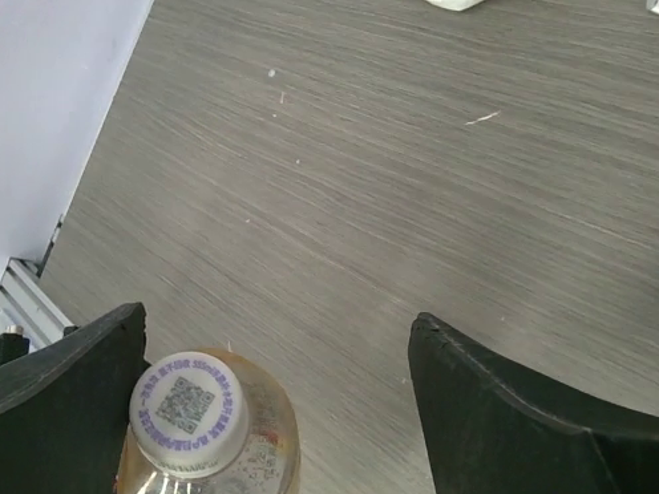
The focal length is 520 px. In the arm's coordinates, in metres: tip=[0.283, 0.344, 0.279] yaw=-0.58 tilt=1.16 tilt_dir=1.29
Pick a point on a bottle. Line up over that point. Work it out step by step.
Bottle: at (209, 466)
Going straight down, the gripper lands at: (488, 347)
Offset right in the picture ≈ -0.005 m
Offset up in the picture ≈ -0.037 m
Picture right, in the arm's axes = (cos(yaw), sin(yaw)) = (cos(-0.58), sin(-0.58)) = (0.836, -0.548)
Picture up, in the arm's axes = (-sin(yaw), cos(yaw)) = (0.548, 0.836)
Move = offset right * picture right + offset up * picture up = -0.005 * (0.836, -0.548) + (-0.037) * (0.548, 0.836) = (-0.024, -0.028) m
Goal = tip + move = (0.283, 0.344) + (-0.024, -0.028) = (0.259, 0.316) m
Distance to move = sqrt((-0.024)^2 + (-0.028)^2) = 0.037 m
Lined up before moving (within 0.02 m)? 0.037 >= 0.02, so no
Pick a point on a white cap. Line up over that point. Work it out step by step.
White cap: at (189, 403)
Going straight down, the gripper lands at: (488, 347)
Offset right in the picture ≈ -0.010 m
Offset up in the picture ≈ -0.022 m
Picture right, in the arm's axes = (cos(yaw), sin(yaw)) = (cos(-0.58), sin(-0.58)) = (0.836, -0.548)
Picture up, in the arm's axes = (-sin(yaw), cos(yaw)) = (0.548, 0.836)
Move = offset right * picture right + offset up * picture up = -0.010 * (0.836, -0.548) + (-0.022) * (0.548, 0.836) = (-0.020, -0.013) m
Goal = tip + move = (0.283, 0.344) + (-0.020, -0.013) = (0.263, 0.331) m
Distance to move = sqrt((-0.020)^2 + (-0.013)^2) = 0.024 m
Lined up before moving (within 0.02 m)? 0.024 >= 0.02, so no
